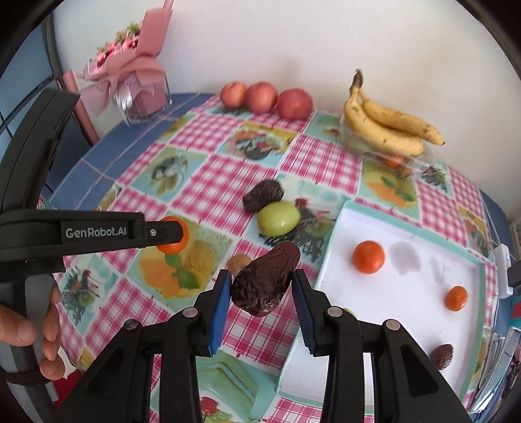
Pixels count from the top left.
teleop here, will the wrinkled dark brown fruit at (259, 287) fit between the pads at 5cm open? Write 1 for yes and 0 for no.
1
Work out how far the wrinkled dark brown fruit at (259, 287) is from the camera's viewpoint. No need to be exact. Answer in a sentence.
The wrinkled dark brown fruit at (259, 287) appears at a camera distance of 11cm.
Is the breadth of the green fruit at (279, 218) smaller than 10cm? Write 1 for yes and 0 for no.
1
distance camera the tray at (424, 265)
No need to be exact. Answer in a sentence.
The scene depth at the tray at (424, 265) is 20cm.
